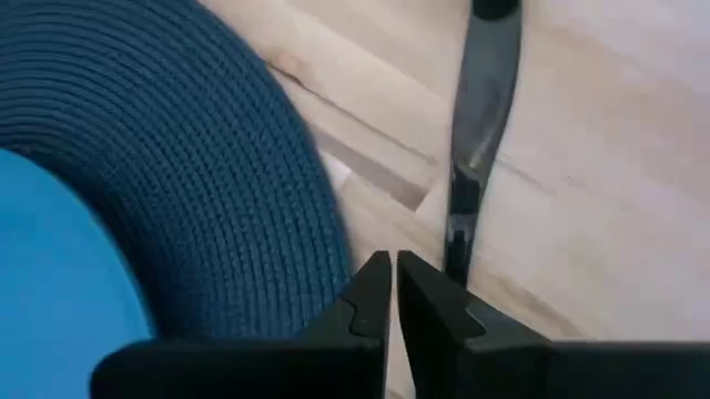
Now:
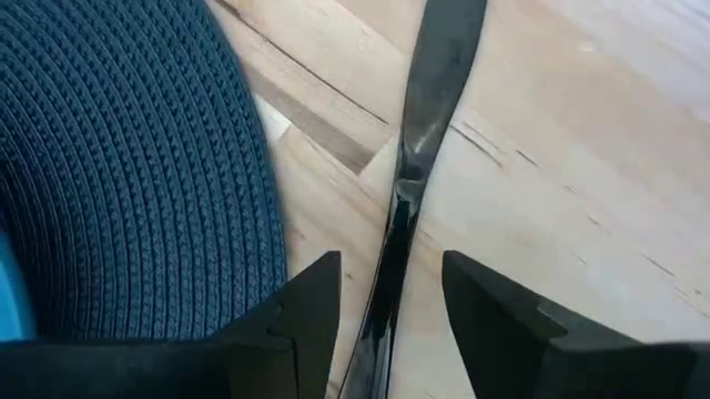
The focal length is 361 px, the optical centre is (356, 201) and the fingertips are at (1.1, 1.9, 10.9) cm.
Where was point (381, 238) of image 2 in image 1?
[442, 267]
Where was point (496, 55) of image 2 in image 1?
[534, 90]
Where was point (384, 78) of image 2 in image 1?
[429, 123]
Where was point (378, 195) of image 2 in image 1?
[435, 229]
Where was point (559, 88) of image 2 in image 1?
[602, 112]
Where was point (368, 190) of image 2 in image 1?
[425, 224]
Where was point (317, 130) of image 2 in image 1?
[374, 175]
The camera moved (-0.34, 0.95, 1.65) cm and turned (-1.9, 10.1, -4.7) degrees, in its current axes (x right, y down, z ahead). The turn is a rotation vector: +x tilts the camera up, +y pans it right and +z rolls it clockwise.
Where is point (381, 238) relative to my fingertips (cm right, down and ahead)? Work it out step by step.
In image 1: (442, 267)
Lens distortion: small
Corrected for the turn = (442, 267) rotated by (1.9, -10.1, 4.7) degrees = (372, 257)
Disparity in y = 257 − 238 = 19 px
Pixels from centre = 257 − 201 = 56 px
Depth = (focal length × move down − pixels from centre × move ahead) / disparity = (361 × 0.95 − 56 × 1.65) / 19 = (342.95 − 92.4) / 19 = 250.55 / 19 = 13.2 cm
Right of the camera = (x − centre x) × depth / focal length = (381 − 356) × 13.2 / 361 = 0.9 cm
Down from the camera = (y − centre y) × depth / focal length = (238 − 201) × 13.2 / 361 = 1.4 cm
From the fingertips = (right, down, depth) − fingertips = (0.9, 1.4, 13.2) − (1.1, 1.9, 10.9) = (-0.2, -0.5, 2.3) cm
Between the fingers? no
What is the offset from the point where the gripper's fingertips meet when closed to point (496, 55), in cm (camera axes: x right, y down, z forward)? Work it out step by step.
In image 1: (534, 90)
Lens distortion: small
Corrected for the turn = (534, 90) rotated by (1.9, -10.1, 4.7) degrees = (470, 97)
Disparity in y = 97 − 55 = 42 px
Pixels from centre = 97 − 201 = -104 px
Depth = (focal length × move down − pixels from centre × move ahead) / disparity = (361 × 0.95 − (-104) × 1.65) / 42 = (342.95 − (-171.6)) / 42 = 514.55 / 42 = 12.3 cm
Right of the camera = (x − centre x) × depth / focal length = (496 − 356) × 12.3 / 361 = 4.8 cm
Down from the camera = (y − centre y) × depth / focal length = (55 − 201) × 12.3 / 361 = -5.0 cm
From the fingertips = (right, down, depth) − fingertips = (4.8, -5.0, 12.3) − (1.1, 1.9, 10.9) = (3.7, -6.9, 1.4) cm
Between the fingers? no
